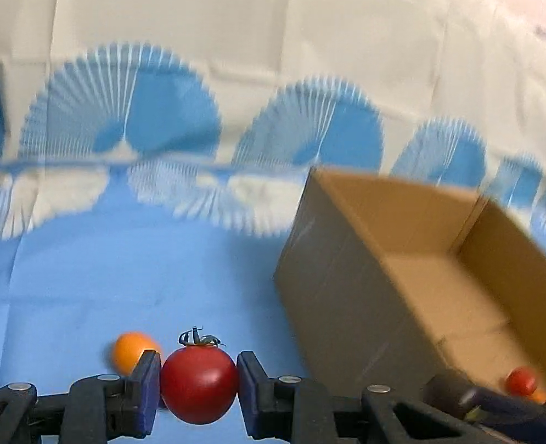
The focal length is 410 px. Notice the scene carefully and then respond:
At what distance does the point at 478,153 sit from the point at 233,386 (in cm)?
81.6

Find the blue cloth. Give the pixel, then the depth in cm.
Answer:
(81, 279), 36.1 cm

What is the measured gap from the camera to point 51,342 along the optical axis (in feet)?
0.968

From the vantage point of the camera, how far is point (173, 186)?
540mm

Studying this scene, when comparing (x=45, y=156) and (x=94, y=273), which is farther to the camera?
(x=45, y=156)

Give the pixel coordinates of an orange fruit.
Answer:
(130, 350)

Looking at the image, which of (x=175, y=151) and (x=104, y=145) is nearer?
(x=104, y=145)

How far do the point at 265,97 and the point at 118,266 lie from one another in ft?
1.053

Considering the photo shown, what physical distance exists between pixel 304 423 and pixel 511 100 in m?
0.935

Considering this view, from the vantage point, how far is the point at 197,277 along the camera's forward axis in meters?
0.410

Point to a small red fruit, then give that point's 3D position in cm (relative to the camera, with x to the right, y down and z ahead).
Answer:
(521, 380), at (25.9, 14.7, 33.5)

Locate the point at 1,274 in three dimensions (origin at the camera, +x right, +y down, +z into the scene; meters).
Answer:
(-0.265, 0.047, 0.337)

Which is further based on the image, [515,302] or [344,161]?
[344,161]

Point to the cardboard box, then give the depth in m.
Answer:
[350,269], 0.315 m

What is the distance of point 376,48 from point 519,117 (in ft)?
1.474

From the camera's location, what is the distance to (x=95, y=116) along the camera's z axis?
48.5 cm

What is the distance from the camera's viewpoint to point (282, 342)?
37.4 centimetres

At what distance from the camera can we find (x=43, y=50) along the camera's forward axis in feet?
1.367

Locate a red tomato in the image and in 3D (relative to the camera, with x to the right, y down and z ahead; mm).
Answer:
(198,386), at (-24, 55, 128)

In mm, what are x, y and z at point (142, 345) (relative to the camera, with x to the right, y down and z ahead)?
(-98, 94, 291)

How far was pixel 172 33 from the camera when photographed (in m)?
0.486

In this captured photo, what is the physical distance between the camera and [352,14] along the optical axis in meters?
0.574
